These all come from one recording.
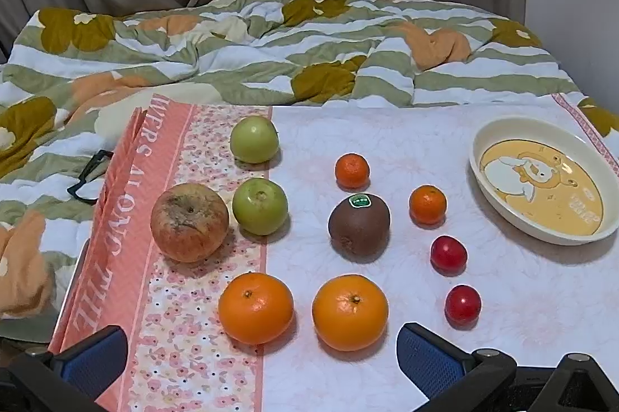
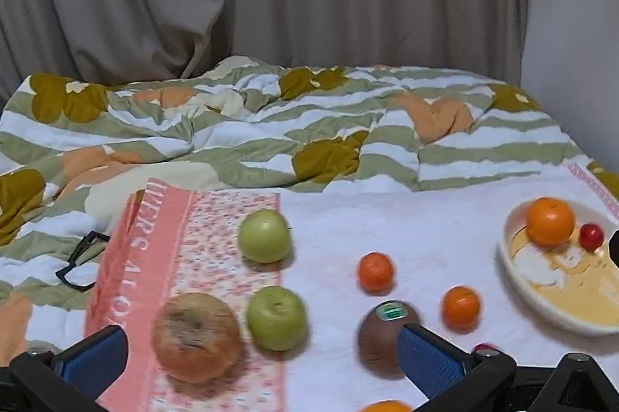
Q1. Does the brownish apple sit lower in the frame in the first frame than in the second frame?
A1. no

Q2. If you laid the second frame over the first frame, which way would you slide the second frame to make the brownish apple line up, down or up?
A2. up

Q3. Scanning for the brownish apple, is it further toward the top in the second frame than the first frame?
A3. no

